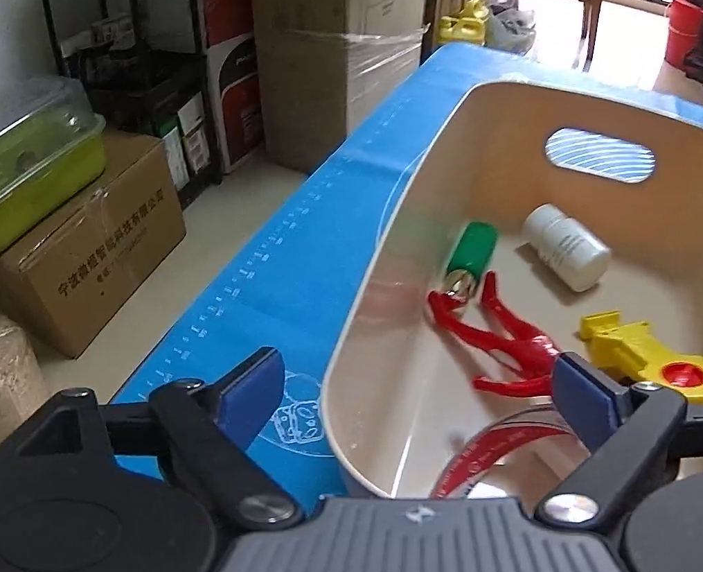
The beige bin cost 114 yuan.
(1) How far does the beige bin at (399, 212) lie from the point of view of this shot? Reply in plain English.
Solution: Roughly 0.223 m.
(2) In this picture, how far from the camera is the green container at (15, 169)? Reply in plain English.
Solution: About 0.717 m from the camera.
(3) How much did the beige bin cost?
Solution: The beige bin cost 114 yuan.
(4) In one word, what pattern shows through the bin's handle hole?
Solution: Stripes
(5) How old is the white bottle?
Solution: I can't tell the bottle's age from the photo.
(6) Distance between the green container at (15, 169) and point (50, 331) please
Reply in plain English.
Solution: Best guess: 0.285 m.
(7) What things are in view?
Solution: Bin, white bottle, red figure, yellow toy, cardboard boxes, shelf, gripper
